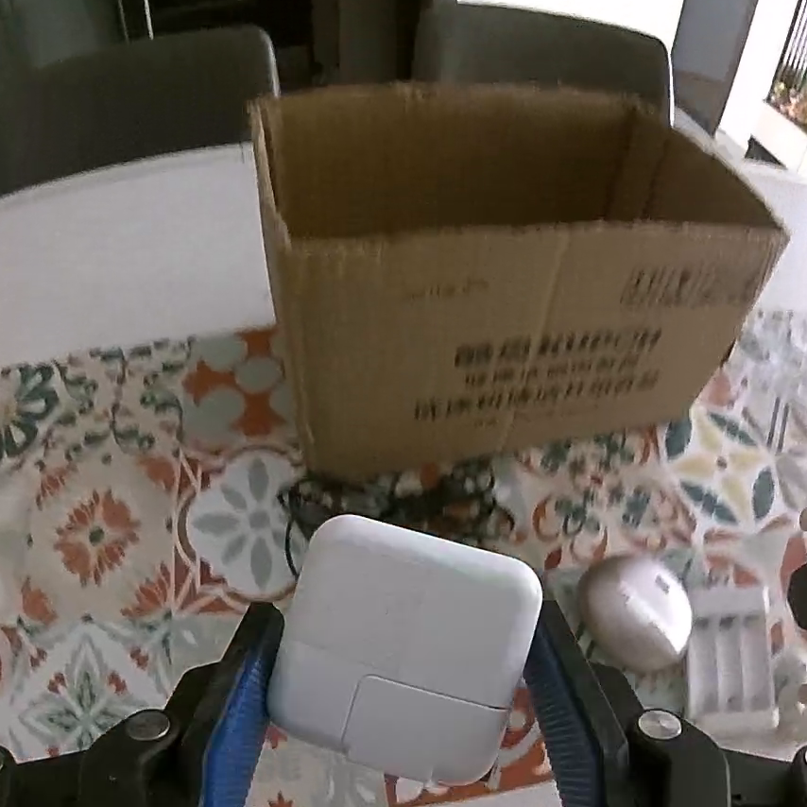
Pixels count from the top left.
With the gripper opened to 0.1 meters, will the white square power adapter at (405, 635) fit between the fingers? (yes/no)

Yes

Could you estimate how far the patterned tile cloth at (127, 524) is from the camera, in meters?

0.287 meters

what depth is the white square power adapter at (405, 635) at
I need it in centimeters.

9.7 centimeters

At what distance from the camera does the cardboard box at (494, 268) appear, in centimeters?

19.6 centimeters

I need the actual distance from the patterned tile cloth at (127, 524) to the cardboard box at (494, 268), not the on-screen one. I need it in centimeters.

22.6 centimeters

